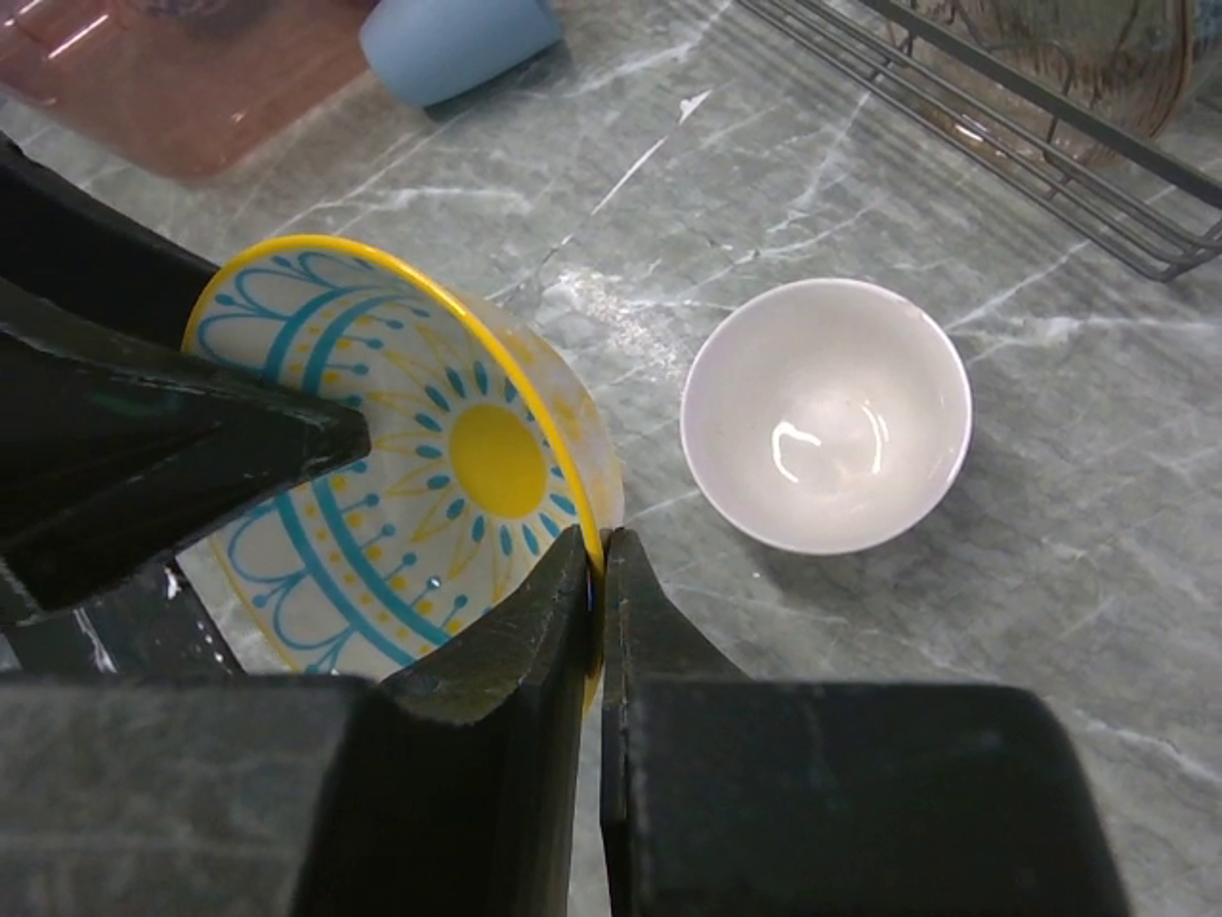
Q: Relative to the camera, where is the light-blue cup? Axes are x right, y down, z forward; units are metres.
A: [-0.113, -0.235, 0.431]
